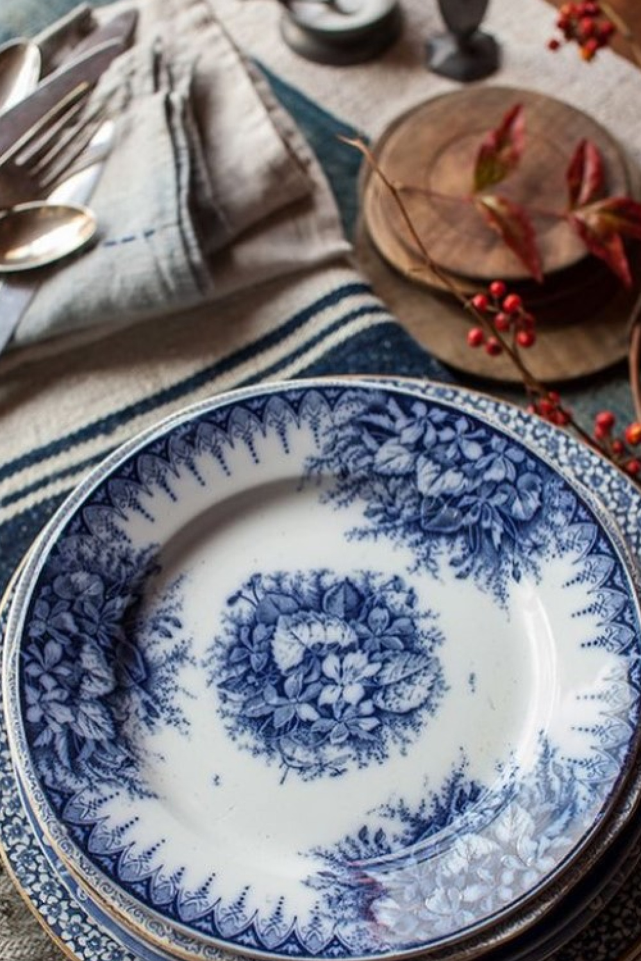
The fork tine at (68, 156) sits 0.987 metres from the camera.
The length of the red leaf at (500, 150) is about 0.050 metres.
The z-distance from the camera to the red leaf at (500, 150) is 0.987 metres.
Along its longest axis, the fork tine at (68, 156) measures 0.052 metres.
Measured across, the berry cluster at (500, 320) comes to 0.030 metres.
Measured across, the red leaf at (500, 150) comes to 0.021 metres.
